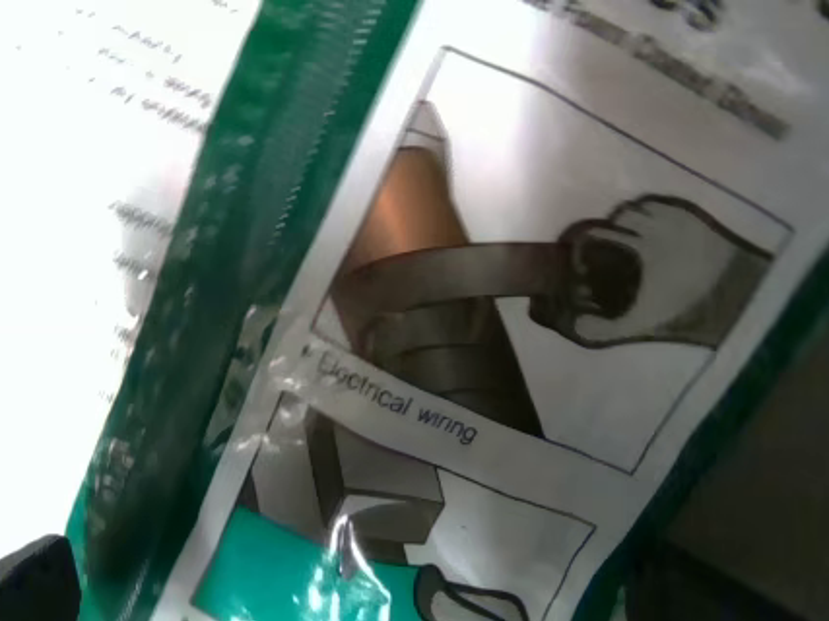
1. The teal packet at <540, 204> - right of the hand or not? (Y/N)
Y.
2. Based on the hand-eye camera, up or down to aim at the teal packet at <540, 204>?
Up.
3. What depth would a depth sensor at the camera report for the teal packet at <540, 204>? A rough figure will do.
9 cm.
